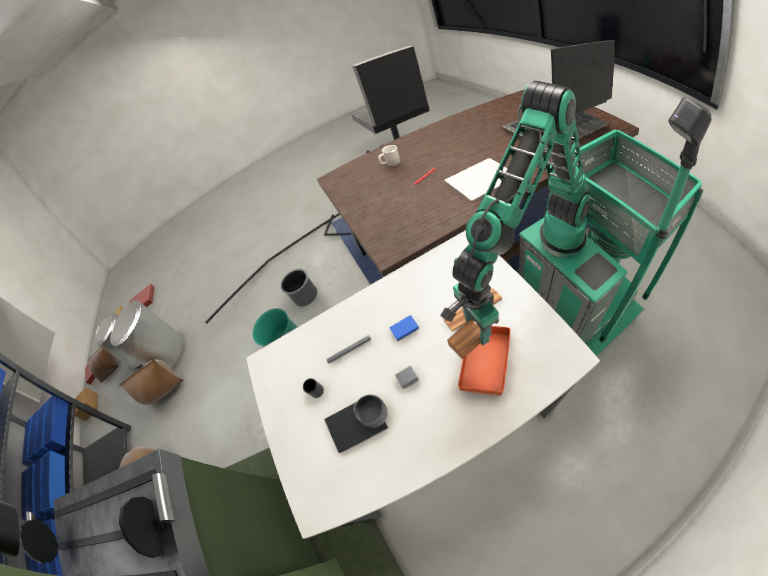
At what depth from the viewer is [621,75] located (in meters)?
1.801

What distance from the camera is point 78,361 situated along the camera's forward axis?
2.630 metres

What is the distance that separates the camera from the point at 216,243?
3170 mm

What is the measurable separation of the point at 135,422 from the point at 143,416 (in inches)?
5.23

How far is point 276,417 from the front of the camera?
1048 mm

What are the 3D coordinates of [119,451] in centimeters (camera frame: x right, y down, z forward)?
(-224.6, 138.8, 180.7)

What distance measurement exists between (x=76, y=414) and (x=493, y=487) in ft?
12.837

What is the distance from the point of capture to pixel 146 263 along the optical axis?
3545 millimetres

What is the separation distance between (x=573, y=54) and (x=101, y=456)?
174.41 inches

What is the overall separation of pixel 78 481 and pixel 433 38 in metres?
7.064

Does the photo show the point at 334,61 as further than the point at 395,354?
Yes

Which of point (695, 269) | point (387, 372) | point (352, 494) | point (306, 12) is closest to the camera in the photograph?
point (352, 494)

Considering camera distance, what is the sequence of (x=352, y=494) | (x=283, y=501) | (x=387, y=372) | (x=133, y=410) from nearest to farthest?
(x=352, y=494)
(x=387, y=372)
(x=283, y=501)
(x=133, y=410)

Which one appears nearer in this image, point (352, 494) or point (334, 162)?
point (352, 494)

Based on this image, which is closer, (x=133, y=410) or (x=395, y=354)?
(x=395, y=354)

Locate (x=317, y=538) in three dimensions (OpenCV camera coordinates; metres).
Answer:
(-0.324, 1.219, 1.203)

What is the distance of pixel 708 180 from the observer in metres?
1.541

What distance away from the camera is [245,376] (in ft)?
6.698

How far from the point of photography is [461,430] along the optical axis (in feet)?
2.845

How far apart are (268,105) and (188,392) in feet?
12.252

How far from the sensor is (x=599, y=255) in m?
0.977

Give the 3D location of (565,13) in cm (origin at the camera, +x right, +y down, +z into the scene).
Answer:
(166.2, -251.3, 182.0)

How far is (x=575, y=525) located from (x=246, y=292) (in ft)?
9.130
